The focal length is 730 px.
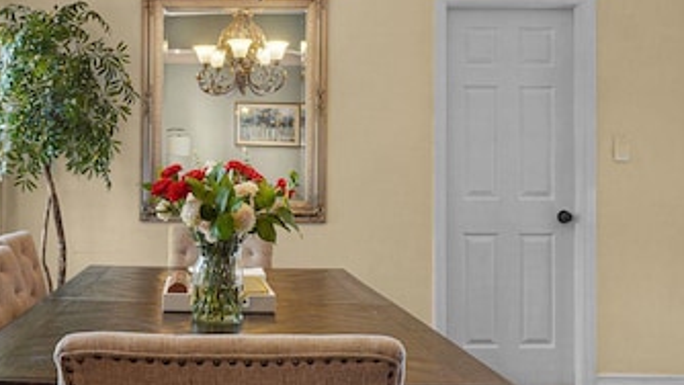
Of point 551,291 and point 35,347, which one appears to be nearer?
point 35,347

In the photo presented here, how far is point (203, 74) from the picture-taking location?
3780mm

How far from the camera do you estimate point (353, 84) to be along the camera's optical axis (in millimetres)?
3924

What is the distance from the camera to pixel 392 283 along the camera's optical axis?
3.98 metres

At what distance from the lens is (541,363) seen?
423cm

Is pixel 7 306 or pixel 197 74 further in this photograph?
pixel 197 74

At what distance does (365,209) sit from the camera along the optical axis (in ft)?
13.0

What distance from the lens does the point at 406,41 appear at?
13.1ft

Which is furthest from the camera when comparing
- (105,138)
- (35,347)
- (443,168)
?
(443,168)

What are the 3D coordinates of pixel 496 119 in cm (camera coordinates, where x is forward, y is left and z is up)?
(418, -82, 40)

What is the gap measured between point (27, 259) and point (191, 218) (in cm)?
95

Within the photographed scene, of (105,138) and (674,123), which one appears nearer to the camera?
(105,138)

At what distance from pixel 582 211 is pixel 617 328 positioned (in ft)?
2.12

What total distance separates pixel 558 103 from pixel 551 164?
1.11ft

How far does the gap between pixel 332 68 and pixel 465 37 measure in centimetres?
78

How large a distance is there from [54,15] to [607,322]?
3341 mm

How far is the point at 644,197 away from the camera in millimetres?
4212

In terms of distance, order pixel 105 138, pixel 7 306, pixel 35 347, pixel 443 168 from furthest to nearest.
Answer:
pixel 443 168, pixel 105 138, pixel 7 306, pixel 35 347

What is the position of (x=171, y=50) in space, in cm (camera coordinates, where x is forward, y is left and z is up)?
(377, 90, 75)

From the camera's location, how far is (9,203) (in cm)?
366

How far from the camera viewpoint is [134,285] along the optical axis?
7.79 feet

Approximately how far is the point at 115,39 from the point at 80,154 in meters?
0.81

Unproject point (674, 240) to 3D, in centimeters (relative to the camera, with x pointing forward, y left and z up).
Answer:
(424, -174, -25)
